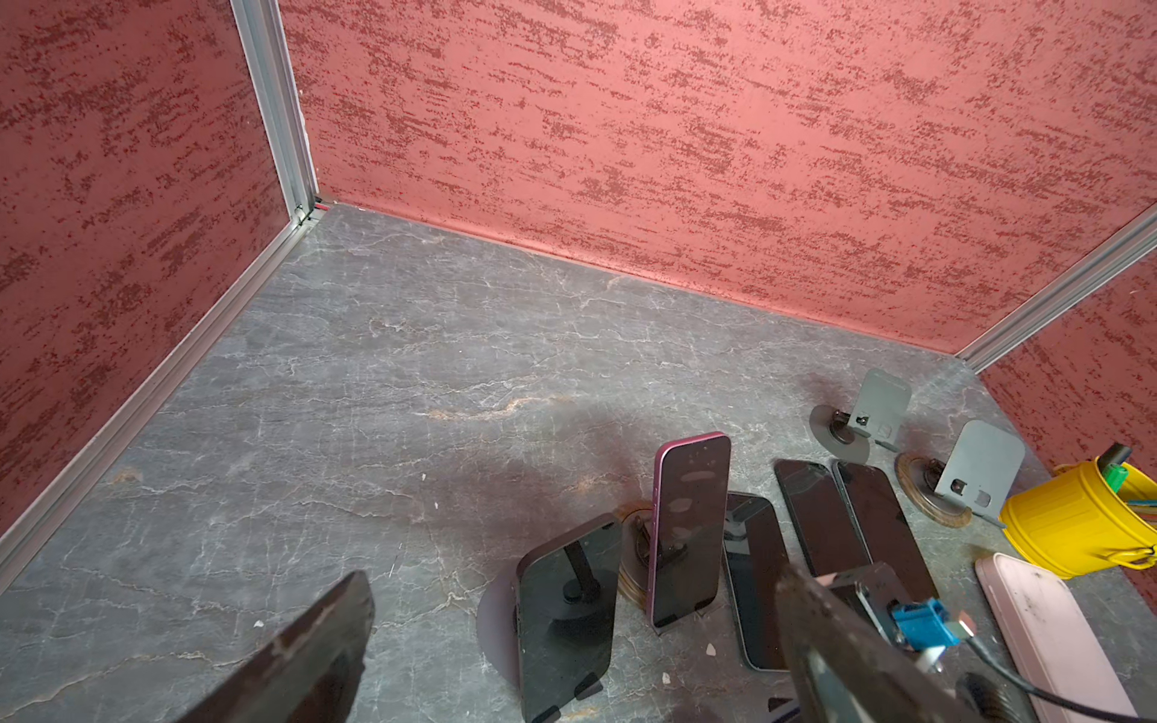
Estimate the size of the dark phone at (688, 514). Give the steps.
Actual span: about 14.8 cm
Edges: (681, 617), (694, 437)
Span in pixels = sqrt((694 - 681)^2 + (617 - 437)^2) = 180 px
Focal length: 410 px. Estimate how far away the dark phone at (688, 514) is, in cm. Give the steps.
Distance = focal length * actual span / span in pixels = 410 * 14.8 / 180 = 33.7 cm
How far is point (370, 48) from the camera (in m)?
0.490
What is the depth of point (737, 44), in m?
0.464
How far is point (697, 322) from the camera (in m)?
0.628
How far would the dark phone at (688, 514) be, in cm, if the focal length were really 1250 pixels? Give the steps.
Distance = focal length * actual span / span in pixels = 1250 * 14.8 / 180 = 102.8 cm
